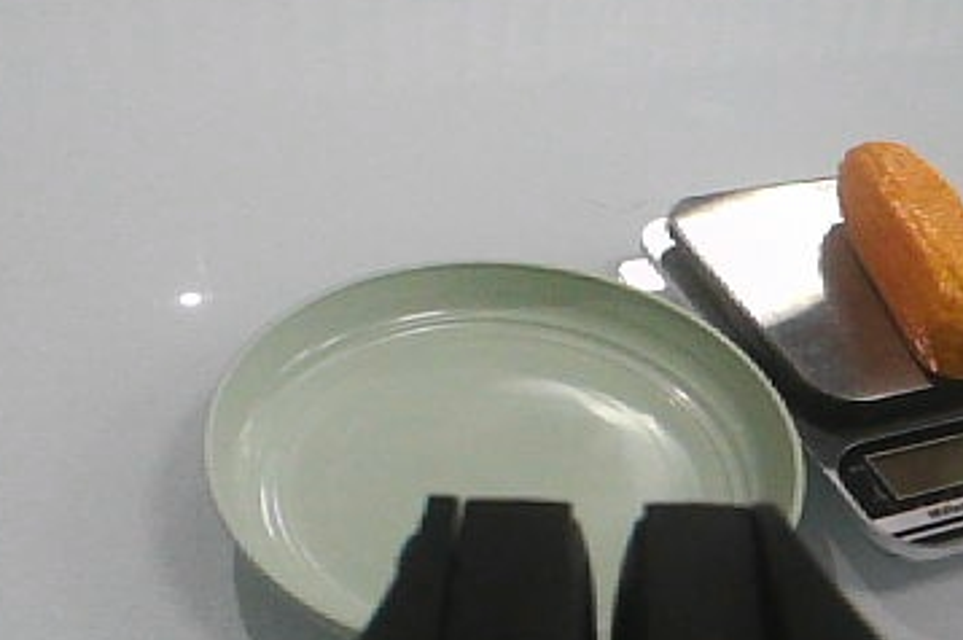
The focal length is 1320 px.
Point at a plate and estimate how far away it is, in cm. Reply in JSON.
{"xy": [477, 380], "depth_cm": 49.2}
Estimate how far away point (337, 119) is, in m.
0.661
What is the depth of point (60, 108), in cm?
63.9
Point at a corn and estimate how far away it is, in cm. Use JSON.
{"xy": [956, 291], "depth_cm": 46.2}
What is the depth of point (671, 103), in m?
0.721
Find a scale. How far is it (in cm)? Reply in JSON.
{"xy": [948, 466], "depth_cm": 46.0}
